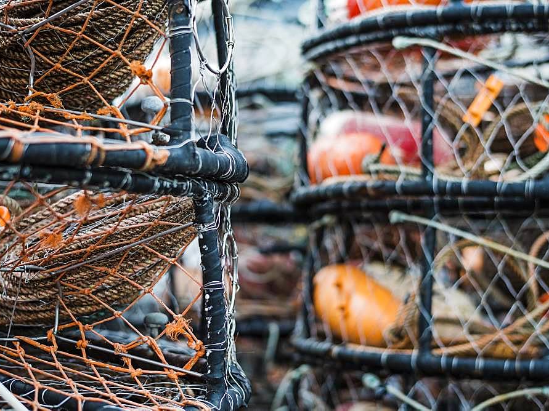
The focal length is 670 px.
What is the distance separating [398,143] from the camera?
1496 millimetres

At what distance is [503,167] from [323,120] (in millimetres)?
522

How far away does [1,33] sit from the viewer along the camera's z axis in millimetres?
877

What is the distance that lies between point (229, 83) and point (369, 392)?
3.34 ft

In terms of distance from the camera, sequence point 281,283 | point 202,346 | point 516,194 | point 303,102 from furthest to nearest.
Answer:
point 281,283, point 303,102, point 516,194, point 202,346

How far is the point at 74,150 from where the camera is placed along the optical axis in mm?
619

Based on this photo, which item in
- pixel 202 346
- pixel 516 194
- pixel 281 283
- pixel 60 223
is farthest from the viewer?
pixel 281 283

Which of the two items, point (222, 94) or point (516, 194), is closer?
point (222, 94)

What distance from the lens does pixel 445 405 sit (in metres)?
1.36

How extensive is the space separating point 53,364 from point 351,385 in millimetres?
862

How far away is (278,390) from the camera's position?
5.73 feet

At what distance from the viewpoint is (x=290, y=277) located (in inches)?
84.2

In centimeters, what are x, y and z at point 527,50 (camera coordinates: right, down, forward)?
(60, -37, 157)

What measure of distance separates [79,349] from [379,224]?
85 centimetres

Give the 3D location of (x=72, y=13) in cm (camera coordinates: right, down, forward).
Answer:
(-25, -24, 83)

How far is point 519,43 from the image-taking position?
5.03ft

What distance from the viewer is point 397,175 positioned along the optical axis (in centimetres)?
134

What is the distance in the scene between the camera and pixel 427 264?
129cm

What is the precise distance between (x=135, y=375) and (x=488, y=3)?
0.91 metres

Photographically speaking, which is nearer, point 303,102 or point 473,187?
point 473,187

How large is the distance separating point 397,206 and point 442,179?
0.45 feet

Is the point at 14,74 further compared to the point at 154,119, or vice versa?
the point at 14,74

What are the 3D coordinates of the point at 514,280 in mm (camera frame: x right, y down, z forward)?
(571, 180, 1590)
